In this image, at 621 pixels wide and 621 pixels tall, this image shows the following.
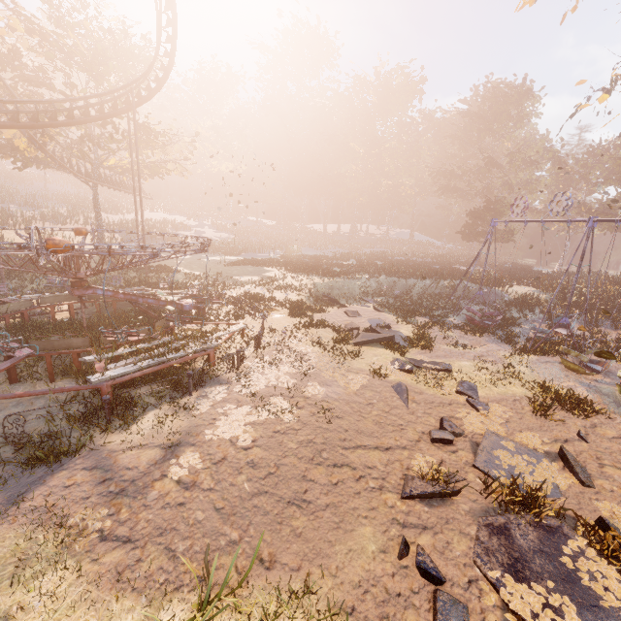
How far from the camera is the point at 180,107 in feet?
190

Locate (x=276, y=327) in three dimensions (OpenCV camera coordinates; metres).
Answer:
(-1.66, 0.82, 14.99)

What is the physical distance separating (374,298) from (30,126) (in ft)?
76.9

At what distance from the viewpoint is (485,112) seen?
4991 cm

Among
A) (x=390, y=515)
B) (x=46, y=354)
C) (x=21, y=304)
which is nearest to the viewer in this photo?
(x=390, y=515)

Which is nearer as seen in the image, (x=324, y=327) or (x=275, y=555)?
(x=275, y=555)

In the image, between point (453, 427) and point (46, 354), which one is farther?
point (46, 354)

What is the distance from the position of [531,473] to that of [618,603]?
2708 millimetres

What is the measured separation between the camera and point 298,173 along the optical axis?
210ft

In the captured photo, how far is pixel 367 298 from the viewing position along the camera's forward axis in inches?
914

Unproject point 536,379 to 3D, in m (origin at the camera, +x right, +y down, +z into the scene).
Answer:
(8.56, 2.63, 11.78)

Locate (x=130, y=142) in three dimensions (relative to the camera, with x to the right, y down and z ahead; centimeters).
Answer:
(-1245, -1165, 2148)

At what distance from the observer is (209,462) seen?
6.40 m

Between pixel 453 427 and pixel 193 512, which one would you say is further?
pixel 453 427

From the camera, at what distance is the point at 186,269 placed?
26.9 meters

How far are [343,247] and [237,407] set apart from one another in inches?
2199

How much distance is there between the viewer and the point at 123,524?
5098 millimetres

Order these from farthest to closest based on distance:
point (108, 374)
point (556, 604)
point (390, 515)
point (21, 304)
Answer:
point (21, 304), point (108, 374), point (390, 515), point (556, 604)

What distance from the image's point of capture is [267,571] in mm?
4781

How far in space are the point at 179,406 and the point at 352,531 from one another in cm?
512

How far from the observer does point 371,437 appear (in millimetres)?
7984

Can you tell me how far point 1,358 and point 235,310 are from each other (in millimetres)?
9356

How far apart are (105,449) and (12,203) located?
50831mm
